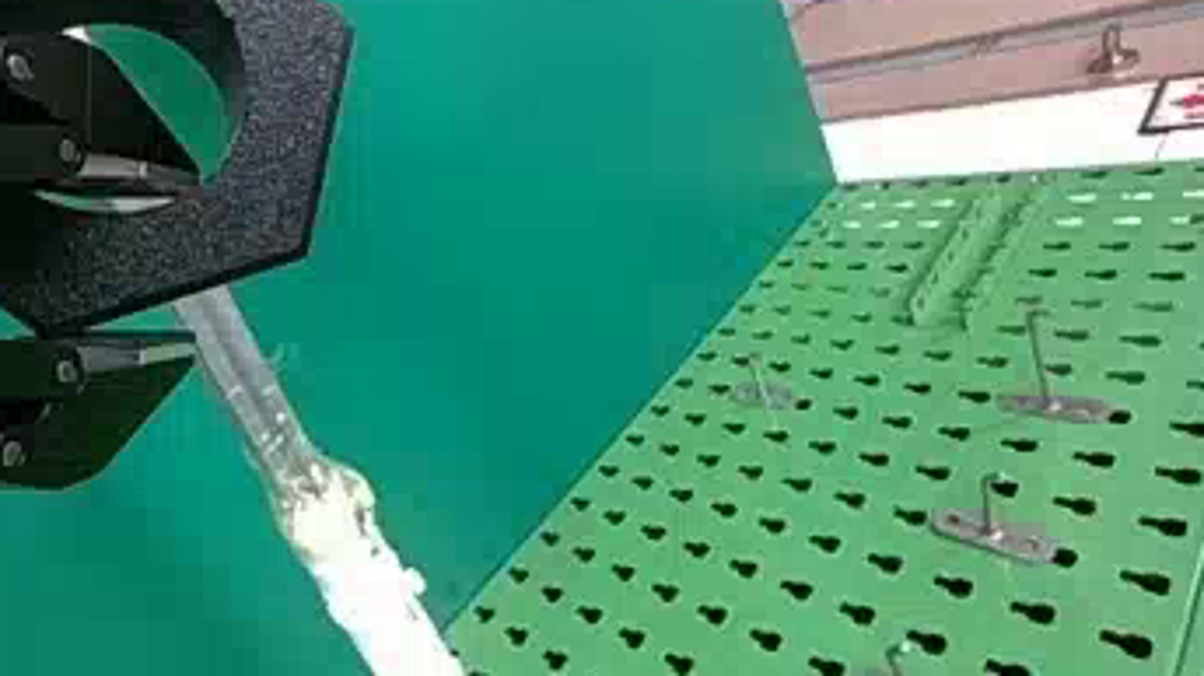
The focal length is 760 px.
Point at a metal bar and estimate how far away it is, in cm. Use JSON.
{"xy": [253, 397], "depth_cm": 30.5}
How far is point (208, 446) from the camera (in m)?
0.598
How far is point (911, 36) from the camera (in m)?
1.808
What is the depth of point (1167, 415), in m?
0.583
